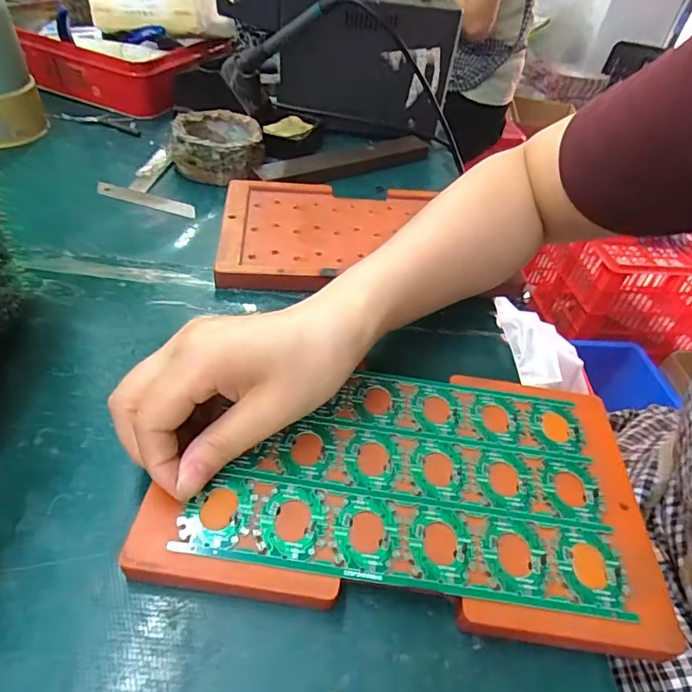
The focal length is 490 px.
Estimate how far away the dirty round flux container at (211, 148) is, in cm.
48.7
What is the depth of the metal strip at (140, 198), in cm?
44.2
